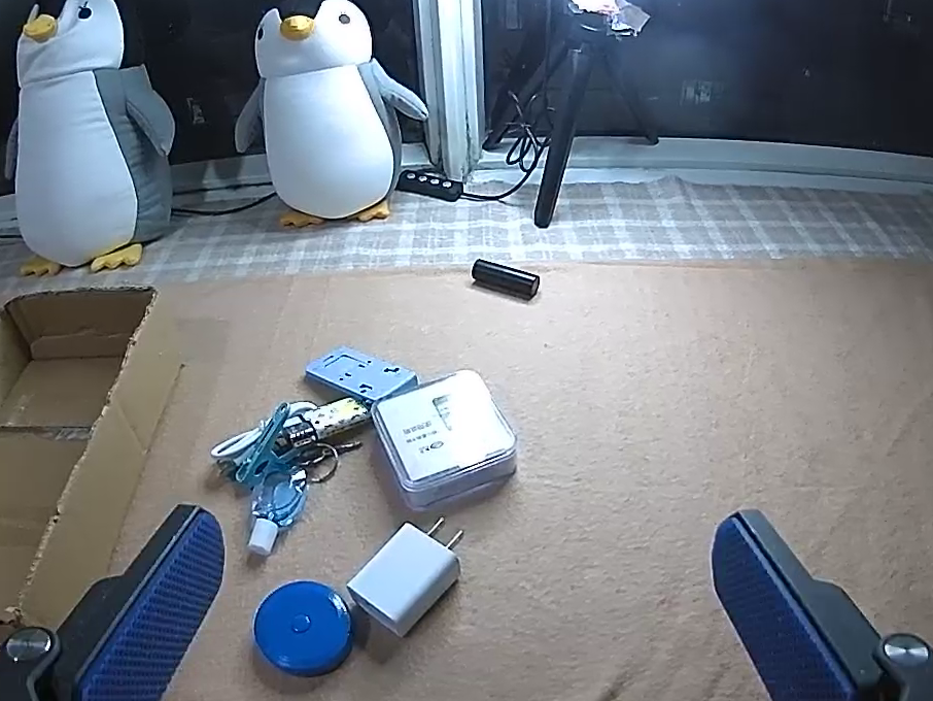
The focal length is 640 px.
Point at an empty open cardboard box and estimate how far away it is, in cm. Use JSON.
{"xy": [29, 446], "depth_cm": 37.8}
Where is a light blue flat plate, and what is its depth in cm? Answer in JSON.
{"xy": [358, 371], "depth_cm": 41.4}
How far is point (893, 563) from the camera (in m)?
0.29
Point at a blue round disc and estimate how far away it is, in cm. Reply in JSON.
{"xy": [302, 629], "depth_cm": 28.0}
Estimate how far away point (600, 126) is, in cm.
65.4
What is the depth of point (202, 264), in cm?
55.4
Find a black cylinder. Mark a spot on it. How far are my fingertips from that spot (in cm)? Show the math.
Where the fingertips would meet: at (470, 511), depth ~ 12.9 cm
Black cylinder: at (506, 278), depth ~ 48.7 cm
Forward = object depth - fingertip depth = 48.7 - 12.9 = 35.8 cm
Right of the fingertips ~ 3.0 cm
Down from the fingertips ~ -8.0 cm
Straight-line distance = sqrt(forward**2 + right**2 + down**2) = sqrt(35.8**2 + 3.0**2 + (-8.0)**2) = 36.8 cm
